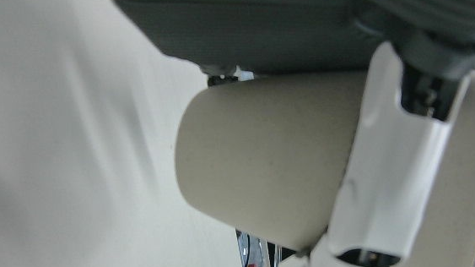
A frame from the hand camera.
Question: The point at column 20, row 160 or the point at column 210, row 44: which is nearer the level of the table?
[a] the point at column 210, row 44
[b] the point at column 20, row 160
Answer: [b] the point at column 20, row 160

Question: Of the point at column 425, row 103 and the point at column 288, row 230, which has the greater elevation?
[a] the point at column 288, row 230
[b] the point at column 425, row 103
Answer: [b] the point at column 425, row 103

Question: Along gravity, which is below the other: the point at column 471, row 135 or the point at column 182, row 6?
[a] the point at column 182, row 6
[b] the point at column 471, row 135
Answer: [a] the point at column 182, row 6

